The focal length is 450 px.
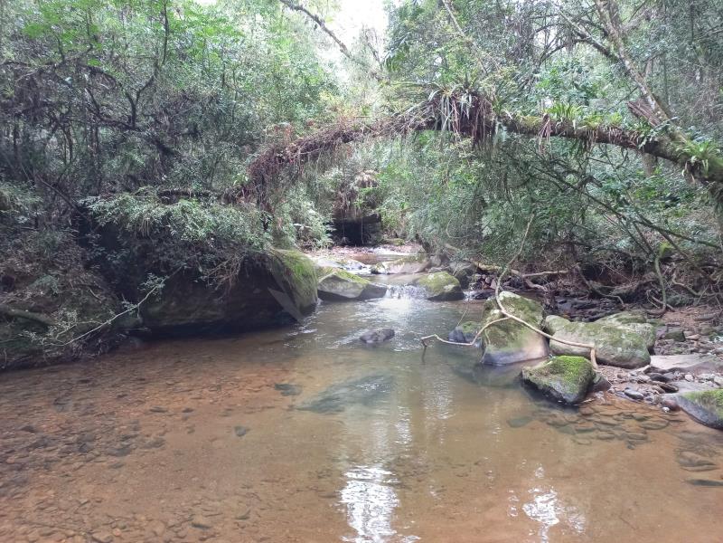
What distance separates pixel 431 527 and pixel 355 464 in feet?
3.27

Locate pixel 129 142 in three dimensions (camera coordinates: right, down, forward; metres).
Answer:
(-3.90, -2.16, 7.59)

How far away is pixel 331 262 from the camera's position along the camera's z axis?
53.3 feet

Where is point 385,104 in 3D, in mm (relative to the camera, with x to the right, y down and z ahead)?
(360, -2503, 6781)

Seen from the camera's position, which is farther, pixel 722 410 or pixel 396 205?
pixel 396 205

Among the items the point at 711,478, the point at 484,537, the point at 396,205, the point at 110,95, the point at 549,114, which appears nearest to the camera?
the point at 484,537

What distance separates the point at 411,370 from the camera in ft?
20.7

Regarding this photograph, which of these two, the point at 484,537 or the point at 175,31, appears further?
the point at 175,31

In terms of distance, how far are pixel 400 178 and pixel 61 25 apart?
8109 millimetres

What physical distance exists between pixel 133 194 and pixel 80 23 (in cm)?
243

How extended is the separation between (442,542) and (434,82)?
5637 mm

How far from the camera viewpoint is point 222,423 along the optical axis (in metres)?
4.69

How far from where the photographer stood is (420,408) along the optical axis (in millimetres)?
5066

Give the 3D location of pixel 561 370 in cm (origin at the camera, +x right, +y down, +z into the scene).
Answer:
(235, 116, 531)

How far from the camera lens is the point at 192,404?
515 cm

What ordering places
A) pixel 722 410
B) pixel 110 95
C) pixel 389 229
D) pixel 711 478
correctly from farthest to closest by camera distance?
1. pixel 389 229
2. pixel 110 95
3. pixel 722 410
4. pixel 711 478

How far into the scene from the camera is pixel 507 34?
772 cm

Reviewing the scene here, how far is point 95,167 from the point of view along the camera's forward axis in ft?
24.7

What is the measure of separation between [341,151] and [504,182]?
2.74 meters

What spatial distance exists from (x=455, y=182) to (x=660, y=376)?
5129 mm

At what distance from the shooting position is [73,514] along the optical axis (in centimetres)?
319

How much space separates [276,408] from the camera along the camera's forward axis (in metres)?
5.07

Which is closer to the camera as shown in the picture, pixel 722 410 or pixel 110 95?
pixel 722 410
